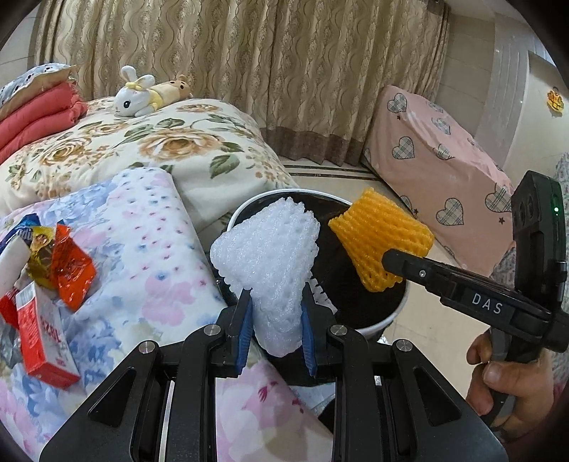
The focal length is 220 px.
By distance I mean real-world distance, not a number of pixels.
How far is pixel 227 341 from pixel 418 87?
7.734 feet

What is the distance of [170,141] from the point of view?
1.307 ft

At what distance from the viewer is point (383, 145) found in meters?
1.480

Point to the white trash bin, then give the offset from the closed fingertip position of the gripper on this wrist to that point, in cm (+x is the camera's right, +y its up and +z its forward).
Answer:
[384,322], offset (9.1, -3.8, 2.4)

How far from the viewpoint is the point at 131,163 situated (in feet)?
1.172

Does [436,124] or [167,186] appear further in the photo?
[436,124]

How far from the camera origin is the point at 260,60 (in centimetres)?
106.6

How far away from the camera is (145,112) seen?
0.569 meters

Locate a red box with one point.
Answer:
[42,334]

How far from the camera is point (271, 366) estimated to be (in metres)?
0.157

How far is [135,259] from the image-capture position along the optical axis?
20.2 centimetres

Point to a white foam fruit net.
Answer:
(270, 256)

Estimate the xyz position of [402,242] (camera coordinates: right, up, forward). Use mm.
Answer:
(100, -7, 151)

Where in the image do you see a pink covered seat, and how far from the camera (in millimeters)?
(437,156), 1056 millimeters

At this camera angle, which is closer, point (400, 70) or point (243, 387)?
point (243, 387)

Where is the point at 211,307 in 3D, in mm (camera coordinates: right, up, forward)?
(-55, -65, 180)

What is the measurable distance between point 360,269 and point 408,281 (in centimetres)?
6.9

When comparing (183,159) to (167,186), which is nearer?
(167,186)

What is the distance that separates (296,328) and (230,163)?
0.371m

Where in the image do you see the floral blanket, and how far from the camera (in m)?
(149, 256), 0.209 m

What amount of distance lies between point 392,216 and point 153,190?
0.320 m

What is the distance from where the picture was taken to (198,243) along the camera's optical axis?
26.1cm
